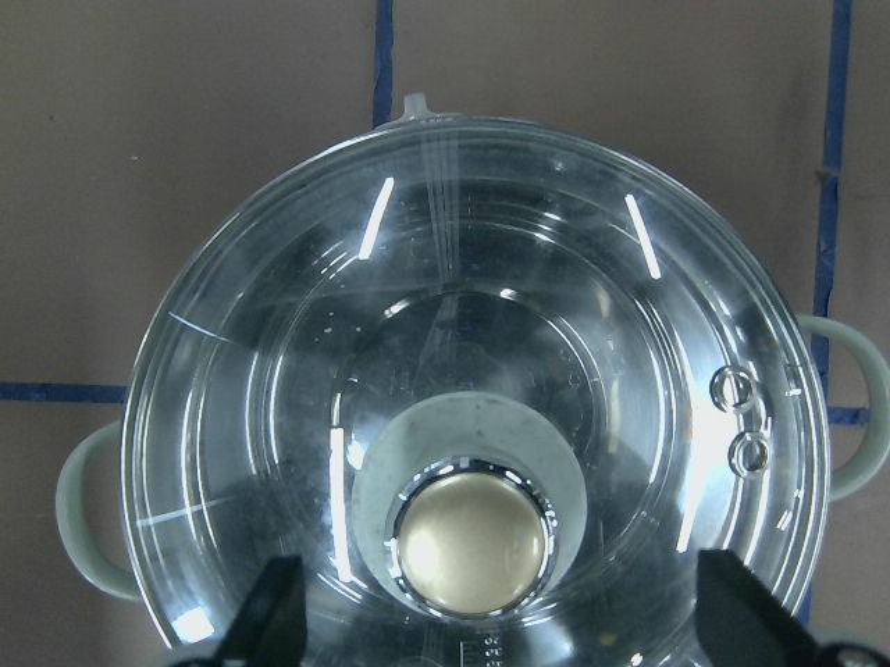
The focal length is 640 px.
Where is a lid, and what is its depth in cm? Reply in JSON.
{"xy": [536, 441], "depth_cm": 18.8}
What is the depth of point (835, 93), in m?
0.339
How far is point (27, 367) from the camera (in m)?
0.357
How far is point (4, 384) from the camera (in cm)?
35.8
